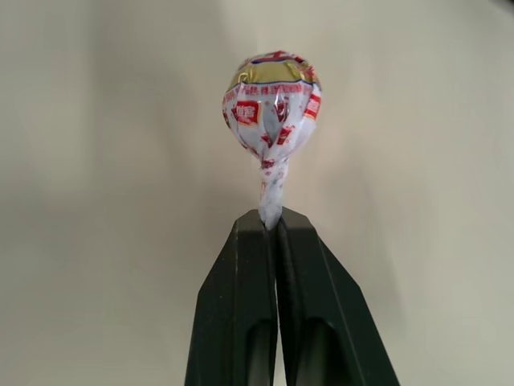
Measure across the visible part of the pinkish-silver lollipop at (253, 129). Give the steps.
Real span ≈ 2.1 cm
Edges: (223, 117), (298, 147)
Span in pixels = √((298 - 223)² + (147 - 117)²) = 81 px
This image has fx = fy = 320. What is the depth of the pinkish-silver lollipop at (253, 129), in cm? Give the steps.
Distance from the camera = focal length · real span / span in pixels = 320 · 2.1 / 81 = 8.3 cm
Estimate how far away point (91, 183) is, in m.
0.102
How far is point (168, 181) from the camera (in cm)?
10.3
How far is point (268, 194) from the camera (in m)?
0.084
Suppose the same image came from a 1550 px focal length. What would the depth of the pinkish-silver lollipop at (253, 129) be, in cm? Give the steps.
Distance from the camera = focal length · real span / span in pixels = 1550 · 2.1 / 81 = 40.2 cm
